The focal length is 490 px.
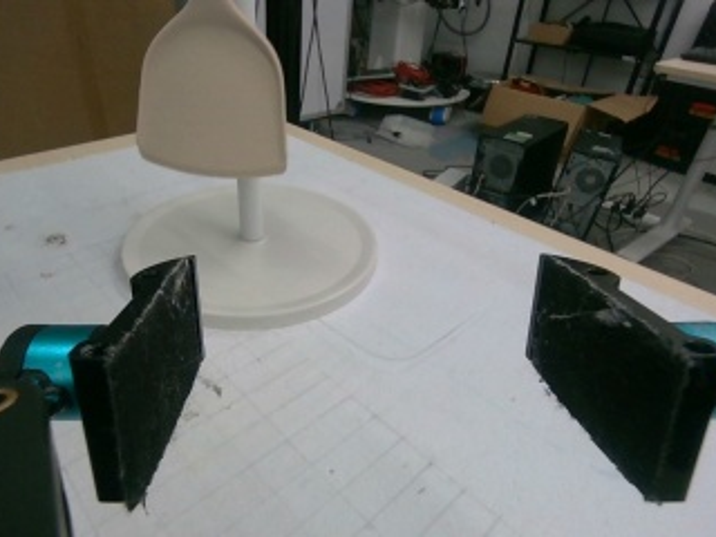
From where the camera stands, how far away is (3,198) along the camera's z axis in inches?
17.68

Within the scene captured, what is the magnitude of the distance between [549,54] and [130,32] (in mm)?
2536

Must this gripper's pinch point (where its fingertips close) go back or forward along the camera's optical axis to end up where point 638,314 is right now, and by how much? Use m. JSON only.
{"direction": "back", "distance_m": 0.035}

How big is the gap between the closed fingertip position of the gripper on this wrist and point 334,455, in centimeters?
16.4

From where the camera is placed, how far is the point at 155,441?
7.3 cm

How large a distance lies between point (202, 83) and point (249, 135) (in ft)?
0.141

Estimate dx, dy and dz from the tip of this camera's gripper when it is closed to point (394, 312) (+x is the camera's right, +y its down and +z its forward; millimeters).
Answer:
(27, 25, 240)

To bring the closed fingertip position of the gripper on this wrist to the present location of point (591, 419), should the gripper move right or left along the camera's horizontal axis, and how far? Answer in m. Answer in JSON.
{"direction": "right", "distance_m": 0.041}

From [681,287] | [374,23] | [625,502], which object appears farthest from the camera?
[374,23]

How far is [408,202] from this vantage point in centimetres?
50.9

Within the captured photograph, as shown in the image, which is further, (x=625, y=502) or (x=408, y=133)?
(x=408, y=133)

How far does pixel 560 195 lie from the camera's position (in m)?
1.723

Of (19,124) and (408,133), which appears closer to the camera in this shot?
(19,124)

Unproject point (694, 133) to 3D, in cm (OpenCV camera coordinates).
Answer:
(160.2, -64.9, 246.3)

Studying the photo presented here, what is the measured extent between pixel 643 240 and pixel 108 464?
6.482 ft

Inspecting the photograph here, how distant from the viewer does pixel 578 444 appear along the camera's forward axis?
0.894 feet

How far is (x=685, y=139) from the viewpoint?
2.500 meters

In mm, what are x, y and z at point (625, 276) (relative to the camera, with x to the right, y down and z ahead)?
(230, 7, 441)

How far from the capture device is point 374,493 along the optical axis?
23.4 centimetres

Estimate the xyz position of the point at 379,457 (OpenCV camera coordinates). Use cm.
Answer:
(1.0, 9.7, 25.2)

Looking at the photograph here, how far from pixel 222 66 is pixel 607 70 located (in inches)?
123.30

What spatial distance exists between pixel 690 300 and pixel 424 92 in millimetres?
2703

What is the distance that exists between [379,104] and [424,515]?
281.0 cm

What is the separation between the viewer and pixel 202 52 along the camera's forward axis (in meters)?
0.294

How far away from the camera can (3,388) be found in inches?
2.29

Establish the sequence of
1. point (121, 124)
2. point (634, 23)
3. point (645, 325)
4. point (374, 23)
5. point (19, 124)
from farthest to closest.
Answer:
point (374, 23) > point (634, 23) > point (121, 124) > point (19, 124) > point (645, 325)

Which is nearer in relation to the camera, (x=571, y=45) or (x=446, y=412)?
(x=446, y=412)
